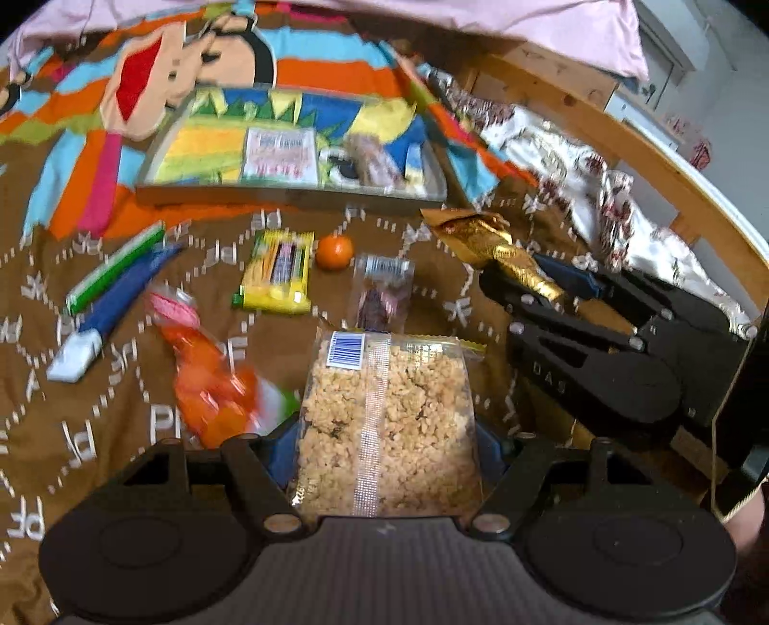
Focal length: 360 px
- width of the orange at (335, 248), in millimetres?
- I'd estimate 33mm.
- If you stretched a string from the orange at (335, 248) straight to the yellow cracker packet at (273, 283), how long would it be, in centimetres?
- I'd say 6.9cm.
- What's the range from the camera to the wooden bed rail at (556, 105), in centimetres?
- 50.4cm.
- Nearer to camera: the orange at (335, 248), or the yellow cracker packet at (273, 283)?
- the yellow cracker packet
